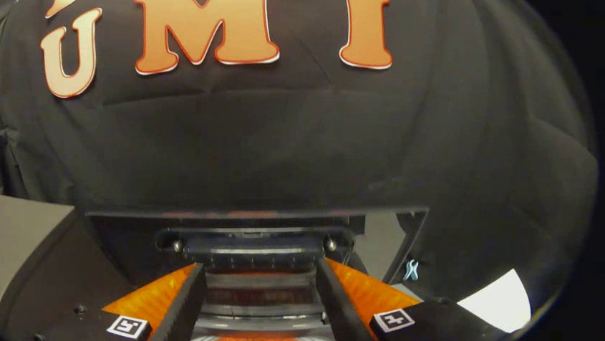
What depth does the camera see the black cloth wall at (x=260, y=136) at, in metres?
It's roughly 0.599 metres from the lens.
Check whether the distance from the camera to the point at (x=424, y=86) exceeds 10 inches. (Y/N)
Y.
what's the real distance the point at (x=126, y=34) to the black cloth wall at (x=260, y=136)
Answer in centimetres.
My estimate is 51.4 centimetres.
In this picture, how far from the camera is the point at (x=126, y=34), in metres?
Maybe 0.361 metres.
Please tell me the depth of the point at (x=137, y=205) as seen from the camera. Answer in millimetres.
The depth is 613 millimetres.
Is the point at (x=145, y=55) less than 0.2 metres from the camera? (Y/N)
N.
